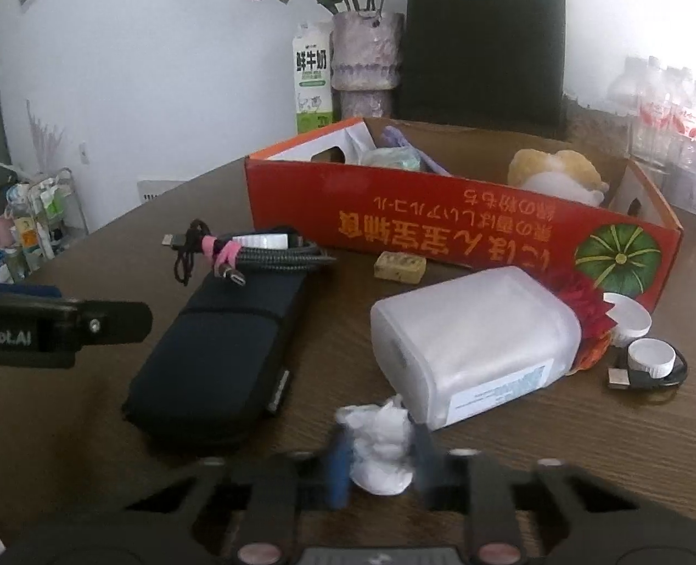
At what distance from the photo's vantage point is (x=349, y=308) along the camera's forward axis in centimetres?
25.9

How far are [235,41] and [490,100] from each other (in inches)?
25.54

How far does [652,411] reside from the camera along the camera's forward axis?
165mm

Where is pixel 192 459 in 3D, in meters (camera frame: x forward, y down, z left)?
(0.166, 0.079, 0.073)

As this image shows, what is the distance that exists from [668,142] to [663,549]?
0.679 m

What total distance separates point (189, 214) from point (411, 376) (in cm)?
36.8

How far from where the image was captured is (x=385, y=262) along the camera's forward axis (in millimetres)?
280

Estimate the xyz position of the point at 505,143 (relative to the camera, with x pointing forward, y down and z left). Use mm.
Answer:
(426, -165, -176)

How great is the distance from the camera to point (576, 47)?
1.758ft

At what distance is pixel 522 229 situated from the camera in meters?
0.246

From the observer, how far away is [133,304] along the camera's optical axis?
166 millimetres

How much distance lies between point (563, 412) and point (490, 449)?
4.7 centimetres

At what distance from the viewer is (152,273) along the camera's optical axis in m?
0.325

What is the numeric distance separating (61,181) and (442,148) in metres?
1.679

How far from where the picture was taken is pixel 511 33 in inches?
19.48

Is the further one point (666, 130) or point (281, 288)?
point (666, 130)

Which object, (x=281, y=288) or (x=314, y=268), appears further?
(x=314, y=268)

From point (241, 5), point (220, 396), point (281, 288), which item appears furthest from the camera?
point (241, 5)

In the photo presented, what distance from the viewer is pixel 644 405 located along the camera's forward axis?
0.554 ft

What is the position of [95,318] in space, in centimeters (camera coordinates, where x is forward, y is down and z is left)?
(13.9, 1.1, 10.1)

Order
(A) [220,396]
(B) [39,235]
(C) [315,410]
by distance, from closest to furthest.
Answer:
(A) [220,396] < (C) [315,410] < (B) [39,235]

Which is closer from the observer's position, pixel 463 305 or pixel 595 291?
pixel 463 305

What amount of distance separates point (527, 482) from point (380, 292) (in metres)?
0.201
